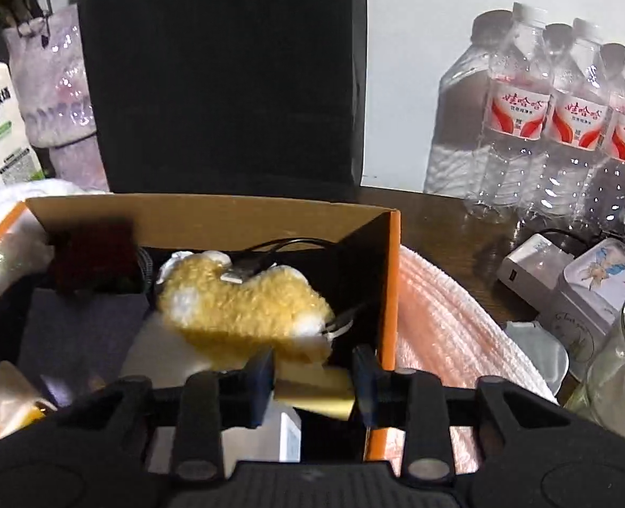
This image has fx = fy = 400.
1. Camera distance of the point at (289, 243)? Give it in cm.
25.9 centimetres.
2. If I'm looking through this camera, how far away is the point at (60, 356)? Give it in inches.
7.5 inches.
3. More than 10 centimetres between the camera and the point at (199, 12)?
Yes.
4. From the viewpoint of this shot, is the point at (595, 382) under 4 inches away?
No.
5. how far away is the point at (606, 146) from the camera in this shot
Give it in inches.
11.6 inches.
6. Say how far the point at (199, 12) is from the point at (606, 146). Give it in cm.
38.2 centimetres.
